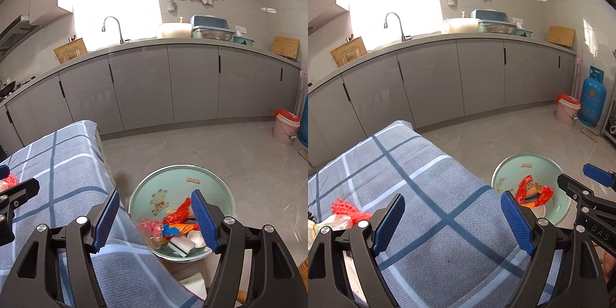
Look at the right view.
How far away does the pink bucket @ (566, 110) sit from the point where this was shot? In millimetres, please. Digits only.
1067

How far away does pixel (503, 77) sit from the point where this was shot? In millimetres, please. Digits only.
1107

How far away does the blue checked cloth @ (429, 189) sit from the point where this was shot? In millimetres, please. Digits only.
222

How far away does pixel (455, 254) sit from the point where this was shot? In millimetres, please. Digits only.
145

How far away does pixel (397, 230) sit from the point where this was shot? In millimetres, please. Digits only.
171

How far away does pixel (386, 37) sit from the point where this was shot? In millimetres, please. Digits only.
941

